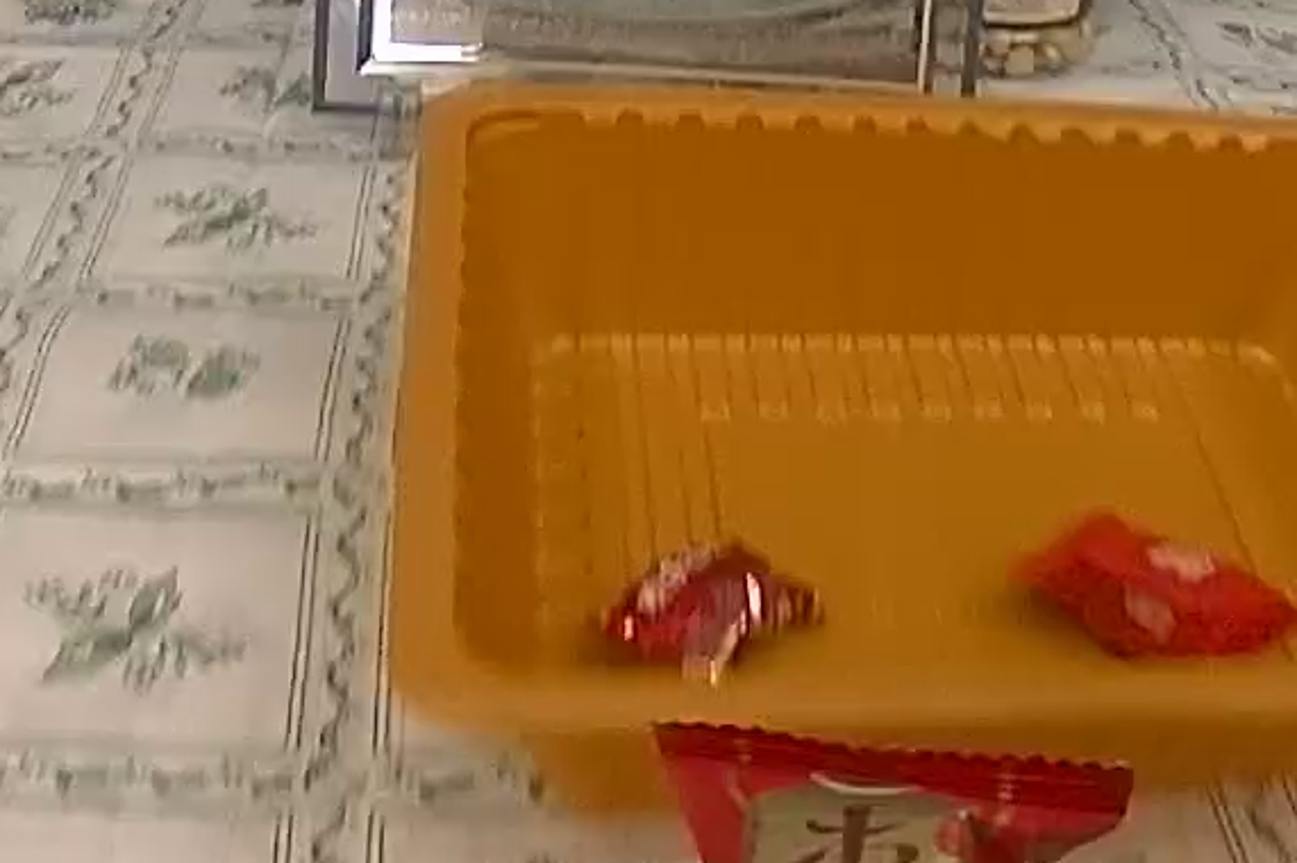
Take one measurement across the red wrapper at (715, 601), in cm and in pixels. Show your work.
Actual size ≈ 3.9 cm
Endpoints: (625, 655), (774, 568)
Apparent size = √((774 − 625)² + (655 − 568)²) = 173 px
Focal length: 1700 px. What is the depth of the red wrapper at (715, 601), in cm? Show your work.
Depth = focal length × actual size / apparent size = 1700 × 3.9 / 173 = 38.3 cm
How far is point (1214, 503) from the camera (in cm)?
44.2
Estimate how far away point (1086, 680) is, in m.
0.306
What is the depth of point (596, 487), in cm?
41.5
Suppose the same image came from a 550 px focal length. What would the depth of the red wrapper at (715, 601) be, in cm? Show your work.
Depth = focal length × actual size / apparent size = 550 × 3.9 / 173 = 12.4 cm
